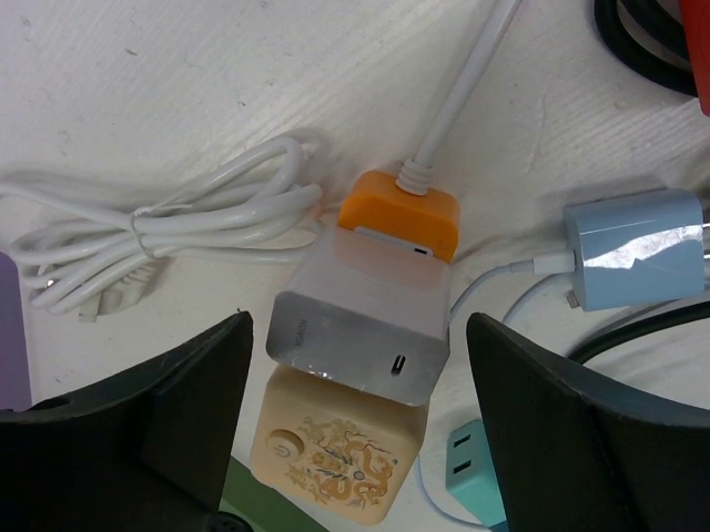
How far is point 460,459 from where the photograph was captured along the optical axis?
0.23 meters

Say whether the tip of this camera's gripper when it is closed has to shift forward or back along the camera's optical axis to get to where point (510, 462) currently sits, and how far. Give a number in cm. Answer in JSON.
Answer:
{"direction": "back", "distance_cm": 4.2}

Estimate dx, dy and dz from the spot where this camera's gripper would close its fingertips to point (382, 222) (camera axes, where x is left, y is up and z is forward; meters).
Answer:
(-0.009, 0.038, 0.024)

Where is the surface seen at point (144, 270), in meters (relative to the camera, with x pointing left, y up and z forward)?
(0.112, 0.001, 0.223)

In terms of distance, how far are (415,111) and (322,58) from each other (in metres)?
0.04

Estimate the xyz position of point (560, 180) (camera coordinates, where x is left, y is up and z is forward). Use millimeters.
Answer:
(-83, 39, 183)

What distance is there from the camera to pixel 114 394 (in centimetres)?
8.0

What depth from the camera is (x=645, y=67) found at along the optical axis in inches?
6.13

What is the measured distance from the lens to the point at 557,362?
0.328 ft

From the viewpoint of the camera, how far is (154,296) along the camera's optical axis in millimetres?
250

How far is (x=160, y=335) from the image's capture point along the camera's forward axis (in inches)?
10.37

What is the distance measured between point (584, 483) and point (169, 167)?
211 mm

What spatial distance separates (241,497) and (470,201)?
0.800 ft

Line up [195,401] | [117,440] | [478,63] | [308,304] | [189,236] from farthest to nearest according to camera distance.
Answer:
[189,236]
[478,63]
[308,304]
[195,401]
[117,440]

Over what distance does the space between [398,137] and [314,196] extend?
0.04 meters

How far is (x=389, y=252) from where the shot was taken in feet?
0.55

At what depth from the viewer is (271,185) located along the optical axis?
7.06 inches

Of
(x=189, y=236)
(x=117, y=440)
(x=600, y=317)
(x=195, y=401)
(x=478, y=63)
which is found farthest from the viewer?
(x=600, y=317)

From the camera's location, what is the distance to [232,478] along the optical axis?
0.966ft

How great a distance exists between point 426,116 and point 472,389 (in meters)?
0.15

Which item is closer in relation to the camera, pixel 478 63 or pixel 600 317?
pixel 478 63

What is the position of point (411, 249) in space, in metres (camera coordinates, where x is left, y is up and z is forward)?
(-0.019, 0.009, 0.176)

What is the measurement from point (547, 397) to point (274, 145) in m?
0.15

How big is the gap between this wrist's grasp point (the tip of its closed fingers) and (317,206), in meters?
0.06

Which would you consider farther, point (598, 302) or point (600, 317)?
point (600, 317)

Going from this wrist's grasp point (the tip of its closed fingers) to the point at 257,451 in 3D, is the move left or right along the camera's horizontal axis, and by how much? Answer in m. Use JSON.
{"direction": "left", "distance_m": 0.038}

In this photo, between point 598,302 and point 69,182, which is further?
point 69,182
